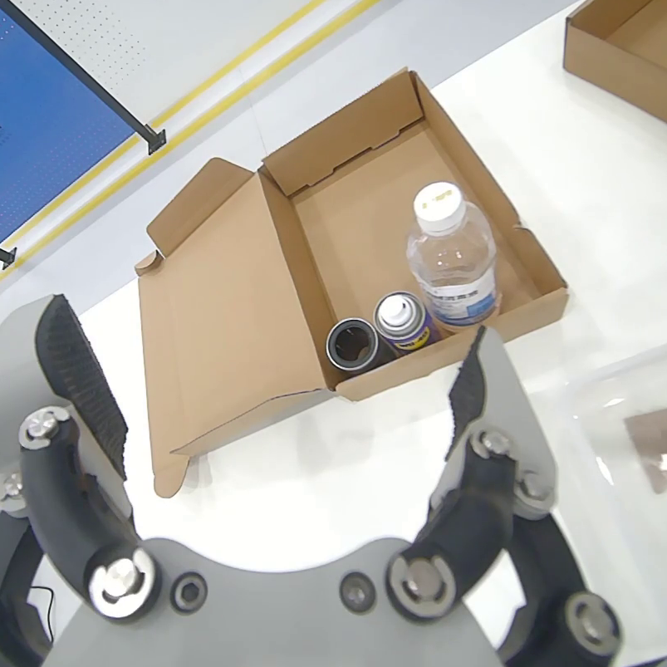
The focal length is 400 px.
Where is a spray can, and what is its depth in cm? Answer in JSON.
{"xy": [402, 319], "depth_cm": 32.3}
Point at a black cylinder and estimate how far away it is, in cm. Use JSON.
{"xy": [354, 344], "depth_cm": 37.8}
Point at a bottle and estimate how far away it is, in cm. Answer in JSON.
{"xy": [450, 240], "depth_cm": 26.7}
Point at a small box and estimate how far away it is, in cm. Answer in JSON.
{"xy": [287, 249], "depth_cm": 46.6}
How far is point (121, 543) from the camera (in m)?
0.07
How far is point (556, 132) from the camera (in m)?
0.42
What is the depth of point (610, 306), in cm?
34.3
